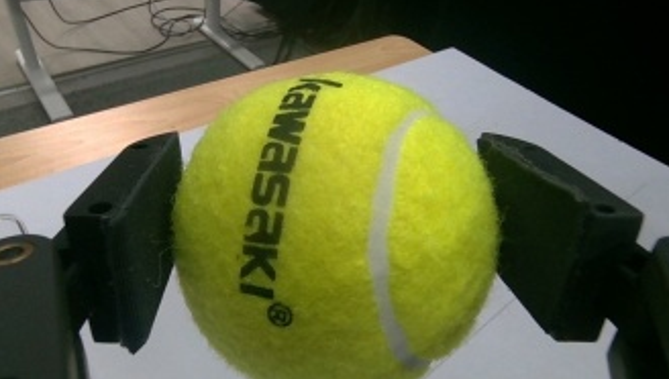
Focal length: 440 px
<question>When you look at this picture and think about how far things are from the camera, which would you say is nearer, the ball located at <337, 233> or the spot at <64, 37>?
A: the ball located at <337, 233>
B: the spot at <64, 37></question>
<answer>A</answer>
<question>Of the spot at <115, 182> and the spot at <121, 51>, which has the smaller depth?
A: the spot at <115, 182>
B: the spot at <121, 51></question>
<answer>A</answer>
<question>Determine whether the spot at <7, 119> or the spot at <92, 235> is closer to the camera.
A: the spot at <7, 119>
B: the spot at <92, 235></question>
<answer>B</answer>
